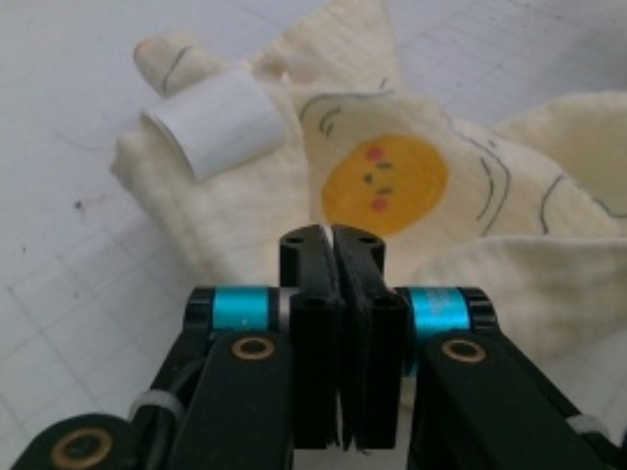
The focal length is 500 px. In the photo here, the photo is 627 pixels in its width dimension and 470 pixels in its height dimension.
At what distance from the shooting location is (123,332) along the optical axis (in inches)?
6.36

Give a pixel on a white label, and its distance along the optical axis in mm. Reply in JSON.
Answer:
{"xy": [214, 119], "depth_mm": 164}

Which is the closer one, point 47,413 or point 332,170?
point 47,413

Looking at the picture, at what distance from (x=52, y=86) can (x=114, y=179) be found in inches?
3.23

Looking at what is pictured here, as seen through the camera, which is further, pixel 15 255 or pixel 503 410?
pixel 15 255

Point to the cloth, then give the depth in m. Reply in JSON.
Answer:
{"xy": [484, 200], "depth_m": 0.169}

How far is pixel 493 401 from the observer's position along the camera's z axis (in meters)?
0.063

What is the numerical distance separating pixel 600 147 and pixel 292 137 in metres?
0.105

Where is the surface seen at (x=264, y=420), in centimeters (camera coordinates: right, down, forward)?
(-0.6, 2.1, 5.7)

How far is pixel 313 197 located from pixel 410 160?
35 millimetres

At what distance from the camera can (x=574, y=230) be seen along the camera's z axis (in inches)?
6.40

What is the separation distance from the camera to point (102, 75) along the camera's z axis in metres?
0.257

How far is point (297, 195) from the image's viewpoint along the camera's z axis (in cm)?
16.7

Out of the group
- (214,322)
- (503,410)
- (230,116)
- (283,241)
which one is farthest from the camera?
(230,116)

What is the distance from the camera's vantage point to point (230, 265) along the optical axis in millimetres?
141

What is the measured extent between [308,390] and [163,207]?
96 millimetres

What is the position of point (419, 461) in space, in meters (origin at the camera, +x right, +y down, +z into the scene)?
(0.016, 0.034, 0.075)

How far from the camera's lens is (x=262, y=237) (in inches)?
6.07

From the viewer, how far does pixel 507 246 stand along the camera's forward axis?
0.136 metres
